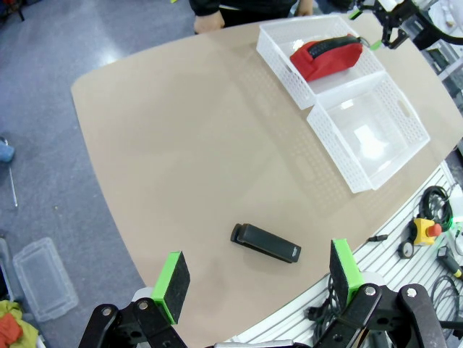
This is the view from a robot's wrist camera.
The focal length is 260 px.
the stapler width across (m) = 0.03
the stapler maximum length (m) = 0.12
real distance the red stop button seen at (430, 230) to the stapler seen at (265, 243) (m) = 0.57
